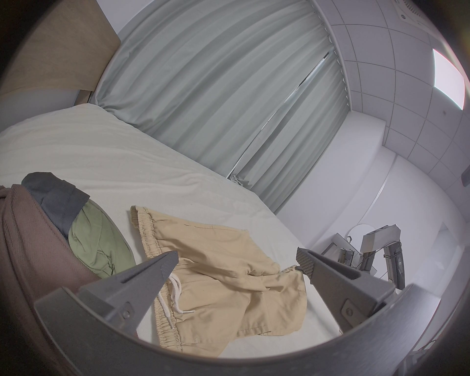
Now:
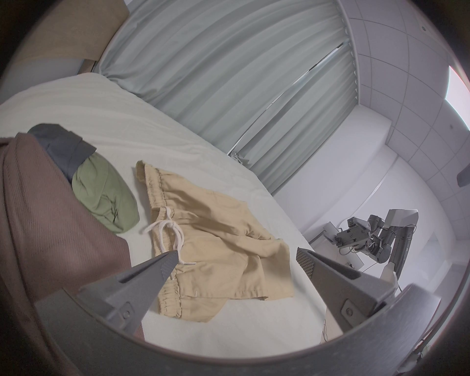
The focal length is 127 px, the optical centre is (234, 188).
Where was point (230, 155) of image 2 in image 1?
[229, 178]
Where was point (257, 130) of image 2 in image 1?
[254, 151]
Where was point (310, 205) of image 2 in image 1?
[316, 219]
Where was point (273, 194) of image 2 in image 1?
[277, 212]
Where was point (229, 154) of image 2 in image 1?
[229, 177]
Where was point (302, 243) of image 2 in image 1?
hidden
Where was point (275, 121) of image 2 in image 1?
[271, 140]
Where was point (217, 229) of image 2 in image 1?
[215, 273]
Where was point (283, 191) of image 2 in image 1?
[287, 207]
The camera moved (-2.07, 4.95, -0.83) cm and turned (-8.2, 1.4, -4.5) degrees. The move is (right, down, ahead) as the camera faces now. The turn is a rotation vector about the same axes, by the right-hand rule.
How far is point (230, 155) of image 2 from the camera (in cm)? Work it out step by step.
Match in image 1: (229, 178)
Lens distortion: small
With the camera's turn undone = (229, 178) rotated by (8.2, -1.4, 4.5) degrees = (227, 159)
Disparity in y = 159 - 155 = 4 px, too small to triangulate
Depth ~ 142.1 cm
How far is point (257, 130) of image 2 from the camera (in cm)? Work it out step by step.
Match in image 1: (254, 151)
Lens distortion: small
With the camera's turn undone = (254, 151) rotated by (8.2, -1.4, 4.5) degrees = (256, 132)
Disparity in y = 132 - 130 = 2 px, too small to triangulate
Depth ~ 130.6 cm
